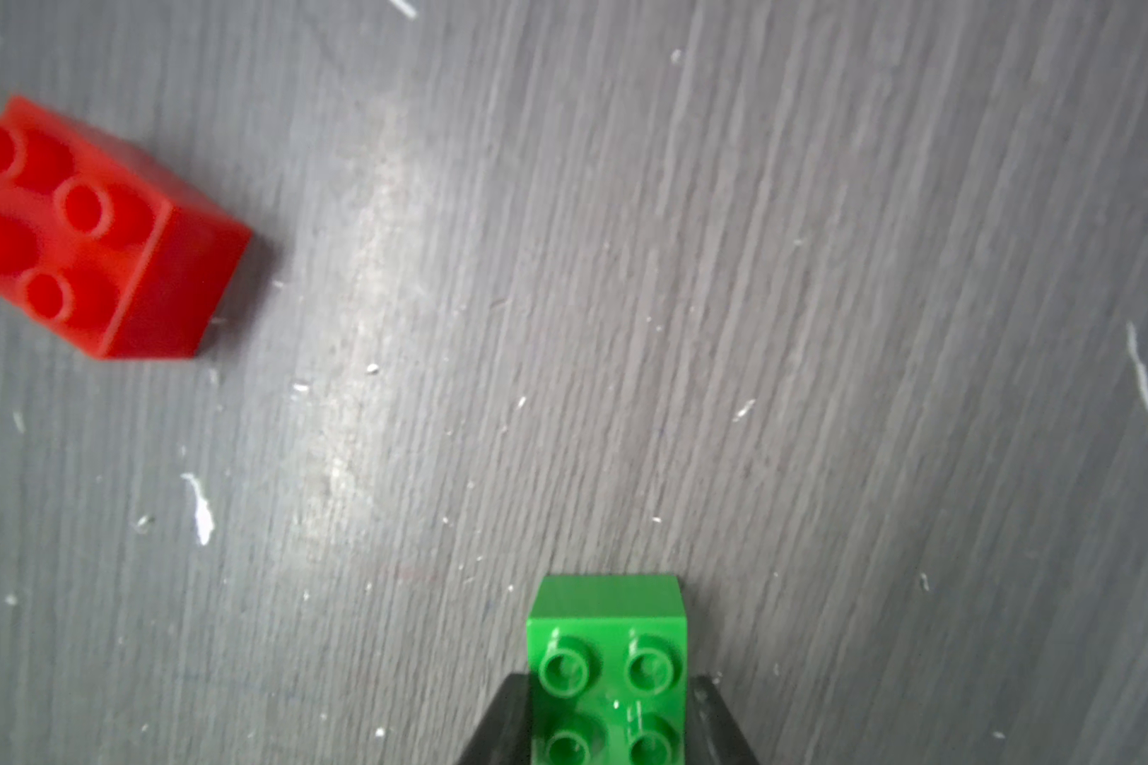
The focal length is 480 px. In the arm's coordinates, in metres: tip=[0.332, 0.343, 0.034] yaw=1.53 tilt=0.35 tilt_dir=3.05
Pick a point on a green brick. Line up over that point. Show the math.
Green brick: at (606, 624)
Where the gripper would land: (630, 697)
Gap right in the image ≈ -0.005 m
Gap up in the image ≈ 0.017 m
Image right, in the arm's axes = (cos(yaw), sin(yaw)) = (cos(1.53), sin(1.53)) = (0.041, 0.999)
Image up, in the arm's axes = (-sin(yaw), cos(yaw)) = (-0.999, 0.041)
Move = gap right · image right + gap up · image up = -0.005 · (0.041, 0.999) + 0.017 · (-0.999, 0.041) = (-0.017, -0.004) m
Goal = tip + move = (0.332, 0.343) + (-0.017, -0.004) = (0.315, 0.339) m
Distance to move = √((-0.017)² + (-0.004)²) = 0.017 m
Lined up before moving (within 0.02 m)? 0.017 < 0.02, so yes
